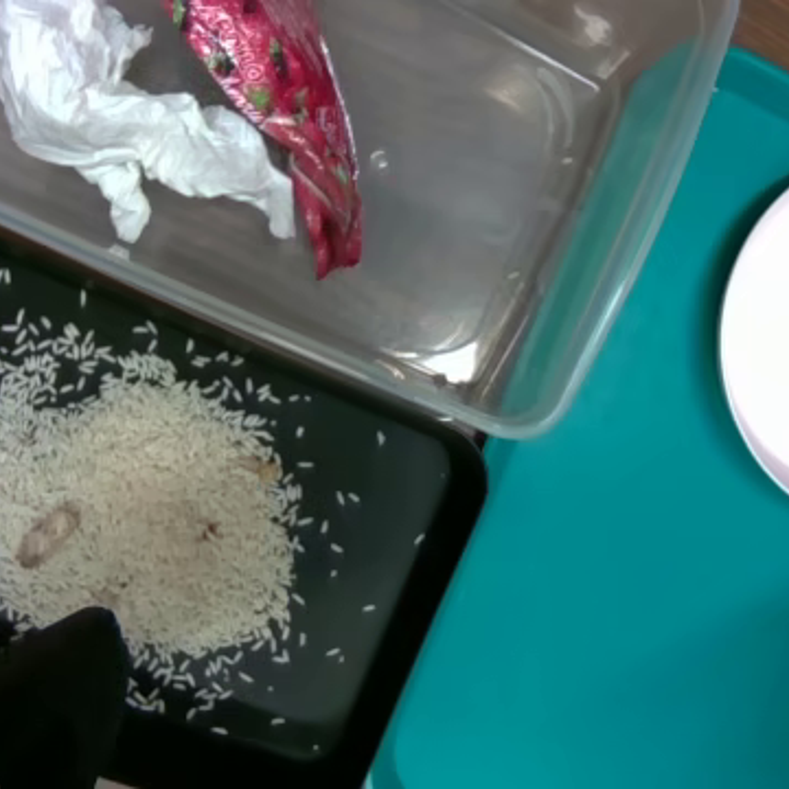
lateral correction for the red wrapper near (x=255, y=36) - 9 centimetres left
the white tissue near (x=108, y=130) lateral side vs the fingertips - left
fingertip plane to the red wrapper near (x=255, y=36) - 24 centimetres
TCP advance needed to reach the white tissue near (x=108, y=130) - 22 centimetres
